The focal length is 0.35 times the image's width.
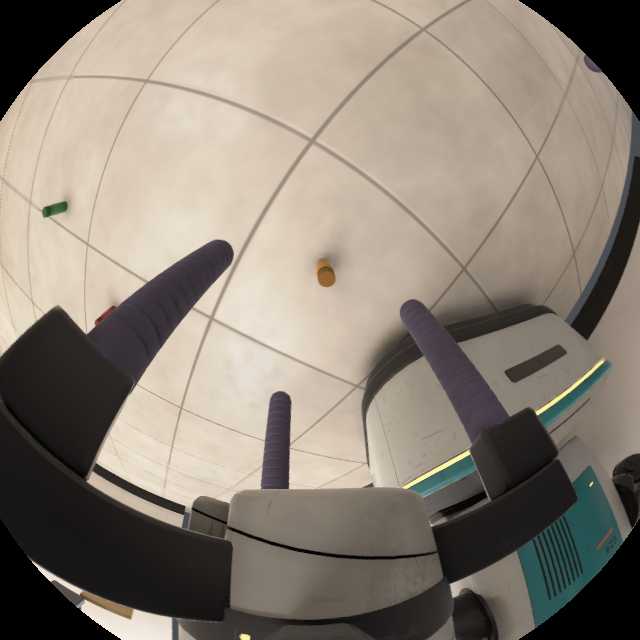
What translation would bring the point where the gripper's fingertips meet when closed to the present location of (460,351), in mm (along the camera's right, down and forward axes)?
(70, 10, -56)

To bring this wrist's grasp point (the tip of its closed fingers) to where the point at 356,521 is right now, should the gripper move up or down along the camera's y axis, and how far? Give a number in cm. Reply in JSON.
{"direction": "down", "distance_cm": 3.1}

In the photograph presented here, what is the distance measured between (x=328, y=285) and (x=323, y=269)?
2.0 cm

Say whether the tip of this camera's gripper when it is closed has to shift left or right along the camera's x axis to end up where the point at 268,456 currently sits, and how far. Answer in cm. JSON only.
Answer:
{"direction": "left", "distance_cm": 2.2}

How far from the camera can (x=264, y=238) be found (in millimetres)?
283

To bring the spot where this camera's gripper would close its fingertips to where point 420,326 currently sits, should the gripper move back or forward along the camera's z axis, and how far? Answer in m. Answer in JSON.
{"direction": "back", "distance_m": 0.032}

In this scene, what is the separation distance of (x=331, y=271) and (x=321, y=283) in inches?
0.72

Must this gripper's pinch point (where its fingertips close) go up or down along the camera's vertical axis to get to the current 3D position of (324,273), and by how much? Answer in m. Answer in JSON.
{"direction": "up", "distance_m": 0.057}

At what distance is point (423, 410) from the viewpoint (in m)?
0.231

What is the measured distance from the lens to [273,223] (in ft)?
0.897

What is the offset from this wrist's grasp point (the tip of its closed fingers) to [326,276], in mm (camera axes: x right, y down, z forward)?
(17, -54, 117)

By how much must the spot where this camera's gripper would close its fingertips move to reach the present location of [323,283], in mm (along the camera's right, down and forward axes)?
(13, -47, 121)

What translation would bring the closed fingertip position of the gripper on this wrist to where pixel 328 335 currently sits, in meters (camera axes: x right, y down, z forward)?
(0.023, 0.021, 0.228)

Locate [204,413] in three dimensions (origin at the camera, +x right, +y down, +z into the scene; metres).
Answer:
(-0.279, 0.226, 0.468)

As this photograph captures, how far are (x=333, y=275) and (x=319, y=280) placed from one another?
0.017 m

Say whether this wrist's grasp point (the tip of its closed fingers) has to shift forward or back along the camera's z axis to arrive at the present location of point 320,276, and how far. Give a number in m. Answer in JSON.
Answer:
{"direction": "forward", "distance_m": 0.116}

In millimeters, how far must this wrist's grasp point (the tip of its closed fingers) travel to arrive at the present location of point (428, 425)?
187

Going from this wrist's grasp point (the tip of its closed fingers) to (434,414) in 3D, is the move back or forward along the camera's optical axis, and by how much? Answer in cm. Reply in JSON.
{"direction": "forward", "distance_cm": 7.6}

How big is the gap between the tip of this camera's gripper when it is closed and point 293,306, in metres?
0.201

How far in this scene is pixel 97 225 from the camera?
229 mm
